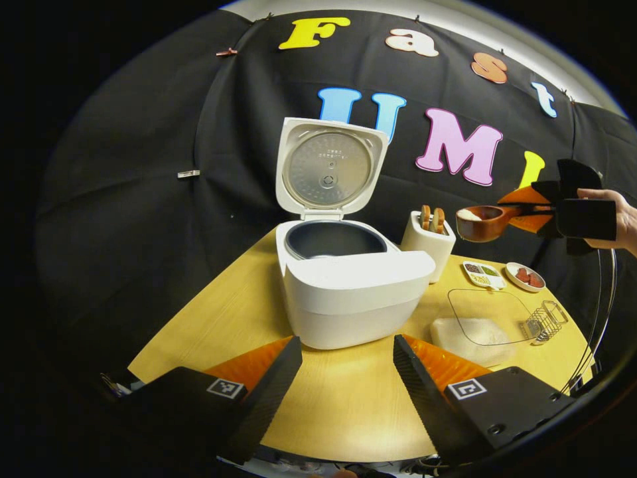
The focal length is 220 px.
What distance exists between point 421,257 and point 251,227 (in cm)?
76.0

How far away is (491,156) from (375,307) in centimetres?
84.1

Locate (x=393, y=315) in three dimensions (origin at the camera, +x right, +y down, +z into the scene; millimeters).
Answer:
(112, 135, 292)

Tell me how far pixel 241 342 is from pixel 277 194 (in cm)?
34.6

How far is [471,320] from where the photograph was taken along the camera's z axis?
35.0cm

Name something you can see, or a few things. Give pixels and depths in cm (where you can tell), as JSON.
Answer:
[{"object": "rice cooker", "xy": [344, 286], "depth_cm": 23.8}, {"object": "table", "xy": [344, 405]}, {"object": "pot", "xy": [334, 239], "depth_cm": 48.9}, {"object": "chopstick holder", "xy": [429, 239], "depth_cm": 47.3}, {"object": "wooden spoon", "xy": [483, 222]}]

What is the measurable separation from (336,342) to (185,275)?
2.670 ft

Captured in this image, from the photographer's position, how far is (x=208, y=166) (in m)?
0.76

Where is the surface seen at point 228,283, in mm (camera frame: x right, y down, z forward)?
(-223, 122, 477)

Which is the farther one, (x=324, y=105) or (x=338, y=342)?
(x=324, y=105)

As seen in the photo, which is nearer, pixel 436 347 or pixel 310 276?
pixel 436 347

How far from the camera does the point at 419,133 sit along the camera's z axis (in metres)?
0.63

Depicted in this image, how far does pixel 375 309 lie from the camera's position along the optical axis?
268 mm

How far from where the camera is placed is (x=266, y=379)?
86 millimetres

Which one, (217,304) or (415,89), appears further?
(415,89)

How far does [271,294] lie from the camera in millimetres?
459

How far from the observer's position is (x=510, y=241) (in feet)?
2.29

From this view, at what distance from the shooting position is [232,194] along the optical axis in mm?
822
